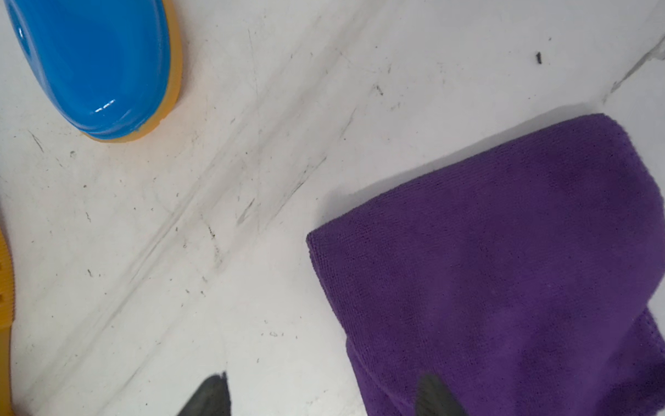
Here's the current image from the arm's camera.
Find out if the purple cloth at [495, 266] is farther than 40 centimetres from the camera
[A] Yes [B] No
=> B
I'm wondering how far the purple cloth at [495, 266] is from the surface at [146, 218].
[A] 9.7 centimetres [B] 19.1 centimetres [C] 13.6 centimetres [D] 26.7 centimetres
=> B
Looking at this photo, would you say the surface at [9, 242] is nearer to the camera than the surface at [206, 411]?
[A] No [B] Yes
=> A
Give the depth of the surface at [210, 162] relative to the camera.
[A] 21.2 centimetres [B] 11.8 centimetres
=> A
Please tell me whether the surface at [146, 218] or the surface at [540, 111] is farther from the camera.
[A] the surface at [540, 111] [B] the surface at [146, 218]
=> B
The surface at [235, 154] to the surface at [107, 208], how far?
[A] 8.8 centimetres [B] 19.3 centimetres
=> A
